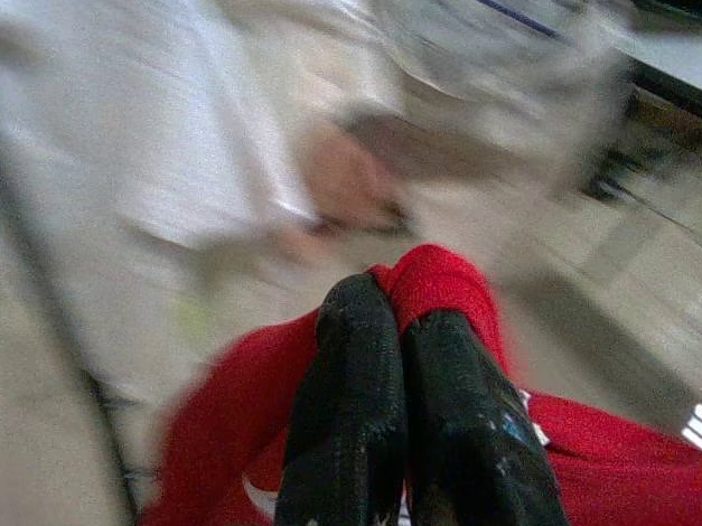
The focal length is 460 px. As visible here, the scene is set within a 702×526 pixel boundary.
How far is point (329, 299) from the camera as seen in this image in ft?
0.273

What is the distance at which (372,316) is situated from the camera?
0.242ft

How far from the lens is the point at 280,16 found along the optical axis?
1.204 feet

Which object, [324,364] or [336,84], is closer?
[324,364]

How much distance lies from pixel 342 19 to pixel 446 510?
0.387 meters

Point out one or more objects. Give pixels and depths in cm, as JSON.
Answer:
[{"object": "red cloth", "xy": [439, 279], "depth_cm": 8.0}]

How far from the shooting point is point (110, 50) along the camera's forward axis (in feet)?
1.067

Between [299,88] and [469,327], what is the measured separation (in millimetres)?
359

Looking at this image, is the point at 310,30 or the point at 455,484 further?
the point at 310,30

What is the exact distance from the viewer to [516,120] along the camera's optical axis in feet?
1.862

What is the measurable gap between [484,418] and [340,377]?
0.020 metres

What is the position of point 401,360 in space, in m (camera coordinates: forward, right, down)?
(0.069, 0.008, 0.015)

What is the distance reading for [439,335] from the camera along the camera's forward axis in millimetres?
69

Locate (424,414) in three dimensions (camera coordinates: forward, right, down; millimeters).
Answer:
(62, 10, 21)

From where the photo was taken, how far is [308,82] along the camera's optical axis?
1.270 feet

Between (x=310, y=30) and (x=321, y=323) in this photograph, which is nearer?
(x=321, y=323)

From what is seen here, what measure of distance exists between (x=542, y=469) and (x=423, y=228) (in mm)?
718

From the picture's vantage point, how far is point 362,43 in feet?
1.249
